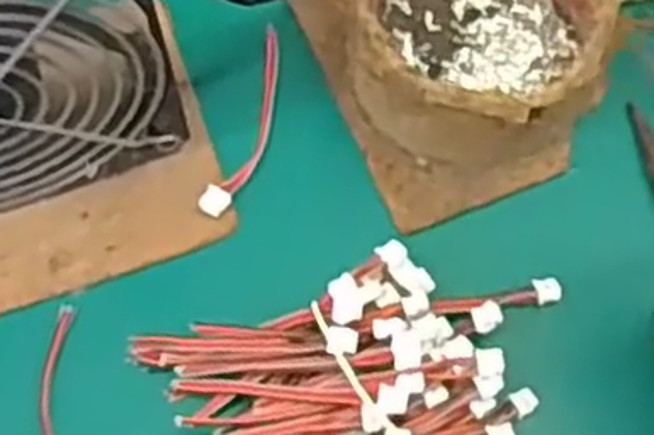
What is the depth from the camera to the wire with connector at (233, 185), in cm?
37.7
